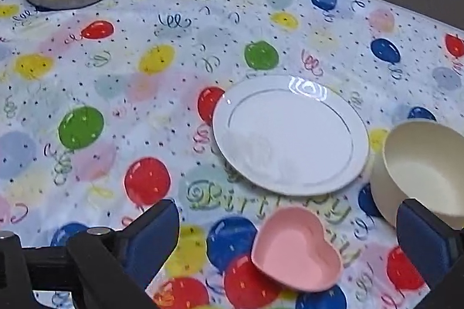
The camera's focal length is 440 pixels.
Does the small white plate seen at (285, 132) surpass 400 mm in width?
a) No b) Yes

a

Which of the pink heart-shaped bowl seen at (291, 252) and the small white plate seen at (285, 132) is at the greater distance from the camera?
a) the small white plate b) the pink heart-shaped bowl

a

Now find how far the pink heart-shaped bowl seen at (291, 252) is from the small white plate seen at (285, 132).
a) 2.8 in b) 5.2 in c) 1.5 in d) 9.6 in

b

